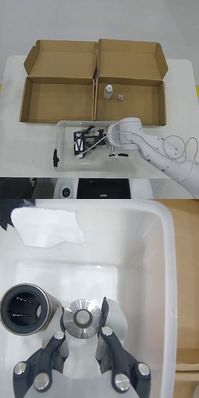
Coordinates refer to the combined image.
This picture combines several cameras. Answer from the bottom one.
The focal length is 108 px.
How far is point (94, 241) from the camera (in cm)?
13.0
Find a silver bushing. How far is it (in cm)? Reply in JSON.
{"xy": [72, 319], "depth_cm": 11.2}
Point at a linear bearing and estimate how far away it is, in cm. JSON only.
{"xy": [24, 325], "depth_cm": 11.1}
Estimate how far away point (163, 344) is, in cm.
7.8
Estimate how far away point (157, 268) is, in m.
0.091
